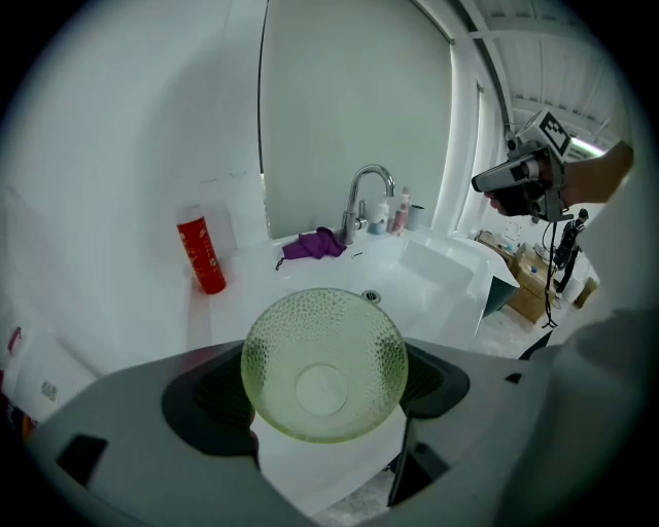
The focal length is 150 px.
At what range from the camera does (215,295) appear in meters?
0.321

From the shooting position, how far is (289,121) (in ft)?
1.395

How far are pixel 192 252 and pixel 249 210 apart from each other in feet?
0.595

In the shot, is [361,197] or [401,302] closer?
[401,302]

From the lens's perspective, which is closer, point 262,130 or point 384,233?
point 262,130

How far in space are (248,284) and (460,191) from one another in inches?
67.65

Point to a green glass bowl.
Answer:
[323,363]

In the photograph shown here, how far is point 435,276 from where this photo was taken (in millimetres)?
563

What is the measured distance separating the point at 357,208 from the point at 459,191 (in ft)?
4.183

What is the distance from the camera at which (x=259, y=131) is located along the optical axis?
1.297 feet

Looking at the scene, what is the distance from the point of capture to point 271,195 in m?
0.528

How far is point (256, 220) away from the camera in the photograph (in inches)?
15.75

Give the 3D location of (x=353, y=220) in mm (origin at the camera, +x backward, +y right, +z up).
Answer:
(-501, 86, 141)

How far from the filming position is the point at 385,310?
47.1 centimetres

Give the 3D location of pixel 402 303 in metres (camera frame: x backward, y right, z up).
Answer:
(-0.495, 0.255, -0.138)

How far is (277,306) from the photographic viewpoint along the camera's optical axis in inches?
3.70

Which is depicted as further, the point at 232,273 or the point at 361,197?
the point at 361,197

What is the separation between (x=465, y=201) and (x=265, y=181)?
2483 mm
